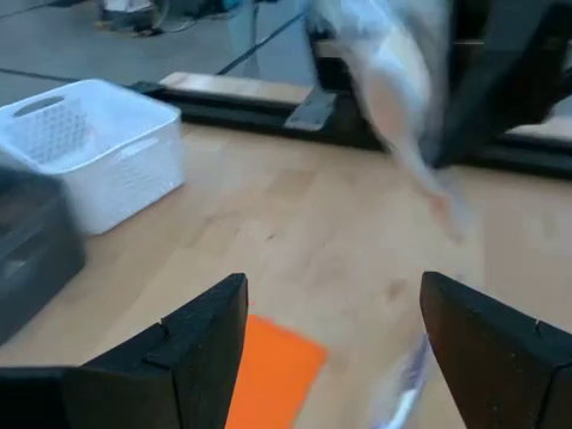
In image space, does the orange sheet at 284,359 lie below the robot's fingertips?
yes
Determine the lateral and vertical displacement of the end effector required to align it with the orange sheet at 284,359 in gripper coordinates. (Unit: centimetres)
left: 1.9 centimetres, then down: 13.9 centimetres
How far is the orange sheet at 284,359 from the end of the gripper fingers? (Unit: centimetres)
19.5 centimetres
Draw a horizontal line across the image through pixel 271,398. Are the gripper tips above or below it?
above
